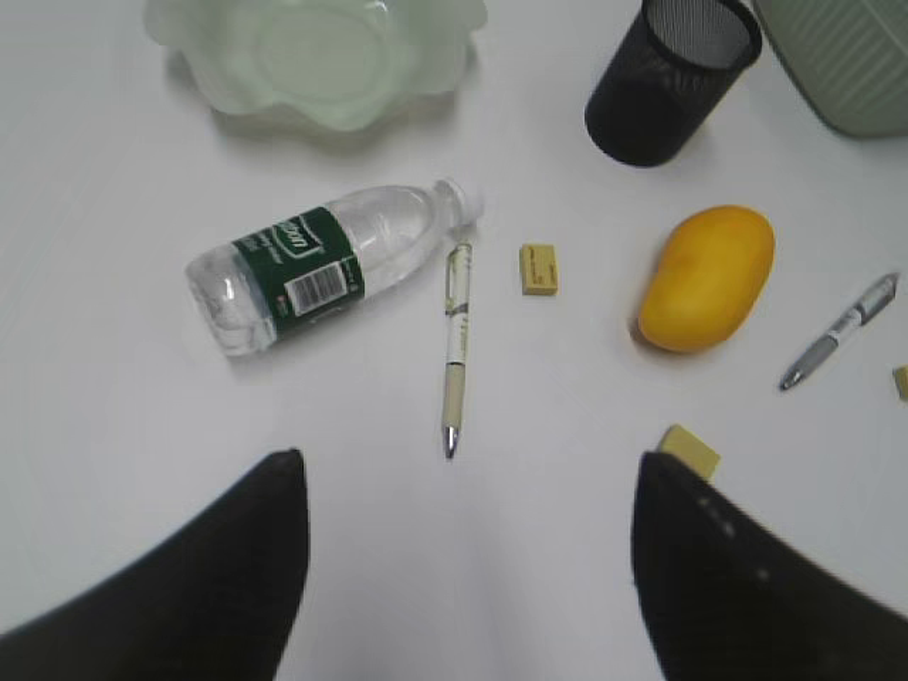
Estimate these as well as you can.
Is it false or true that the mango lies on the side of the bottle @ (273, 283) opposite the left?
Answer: True
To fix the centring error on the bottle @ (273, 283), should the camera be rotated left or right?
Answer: Left
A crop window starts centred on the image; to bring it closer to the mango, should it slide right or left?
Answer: Right
